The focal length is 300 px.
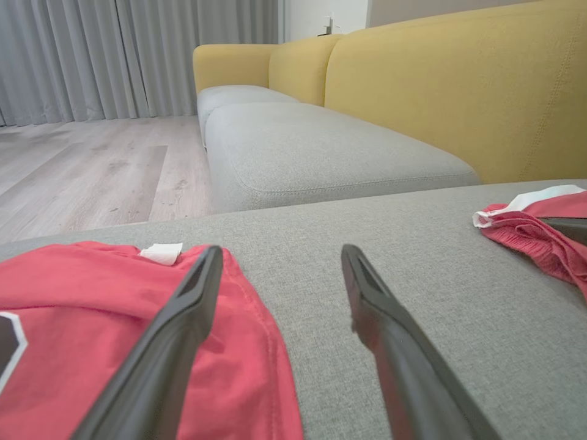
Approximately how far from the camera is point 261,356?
6.16 inches

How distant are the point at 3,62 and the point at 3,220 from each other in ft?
8.469

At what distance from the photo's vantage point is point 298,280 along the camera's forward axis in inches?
9.25

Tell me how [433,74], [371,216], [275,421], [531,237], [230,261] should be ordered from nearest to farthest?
[275,421] < [230,261] < [531,237] < [371,216] < [433,74]

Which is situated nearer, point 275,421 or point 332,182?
point 275,421

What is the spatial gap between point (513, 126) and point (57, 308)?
80.6 cm

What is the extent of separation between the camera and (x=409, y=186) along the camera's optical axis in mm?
604

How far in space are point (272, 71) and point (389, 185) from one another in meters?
2.163

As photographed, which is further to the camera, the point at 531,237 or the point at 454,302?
the point at 531,237

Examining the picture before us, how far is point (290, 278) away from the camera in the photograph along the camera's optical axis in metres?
0.236

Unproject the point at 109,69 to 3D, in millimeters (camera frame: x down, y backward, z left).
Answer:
(-1491, -2880, 1815)

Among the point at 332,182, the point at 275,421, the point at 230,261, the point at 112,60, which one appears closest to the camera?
the point at 275,421

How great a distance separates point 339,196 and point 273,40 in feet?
10.863

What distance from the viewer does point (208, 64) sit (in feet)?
7.979

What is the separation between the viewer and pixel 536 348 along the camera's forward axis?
7.13 inches

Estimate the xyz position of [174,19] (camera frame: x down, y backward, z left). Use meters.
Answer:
(-1.963, -2.895, 1.158)

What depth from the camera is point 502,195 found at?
1.370ft

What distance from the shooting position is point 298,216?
0.353 metres

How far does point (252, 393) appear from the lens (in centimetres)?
13.5

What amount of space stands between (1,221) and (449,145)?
5.198ft

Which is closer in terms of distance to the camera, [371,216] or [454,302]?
[454,302]

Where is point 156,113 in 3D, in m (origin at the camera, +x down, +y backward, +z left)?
(-1.145, -3.191, 1.472)

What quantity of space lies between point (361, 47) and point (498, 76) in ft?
2.184
